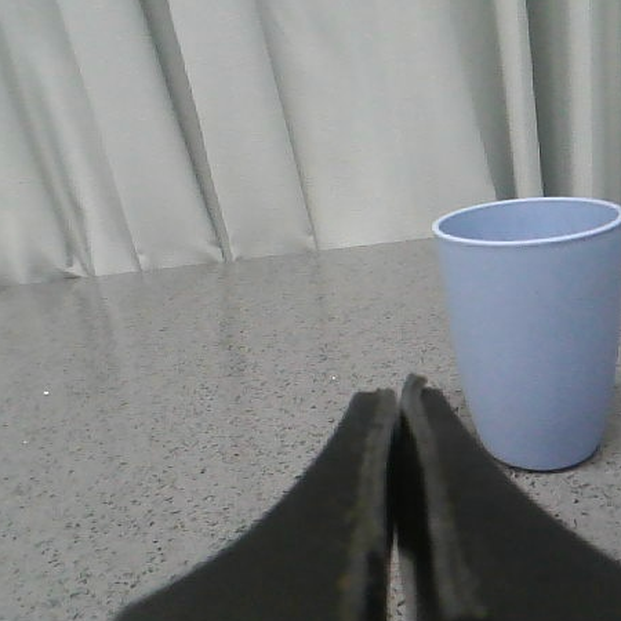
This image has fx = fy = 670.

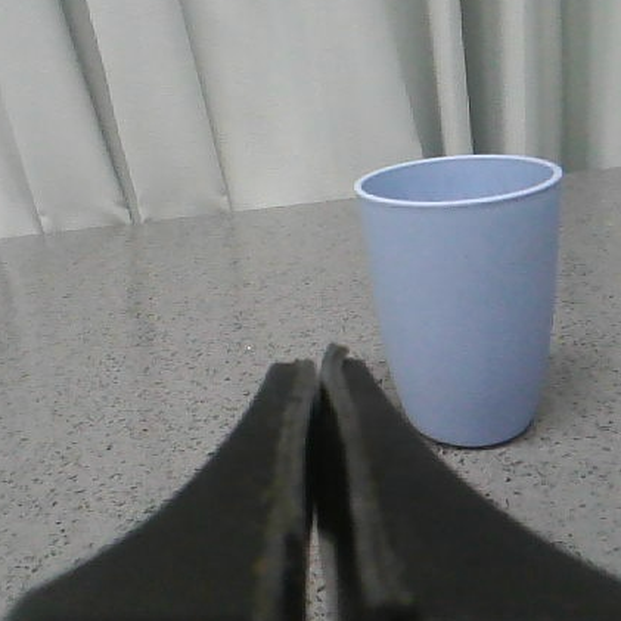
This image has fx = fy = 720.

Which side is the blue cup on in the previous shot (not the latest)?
right
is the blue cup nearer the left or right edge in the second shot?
right
